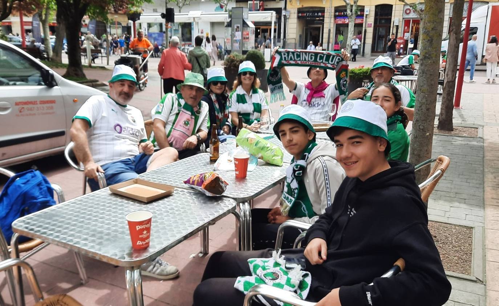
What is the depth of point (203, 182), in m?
2.379
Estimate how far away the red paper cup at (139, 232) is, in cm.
171.5
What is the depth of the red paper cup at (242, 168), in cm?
282.2
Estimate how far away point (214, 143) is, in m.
3.338
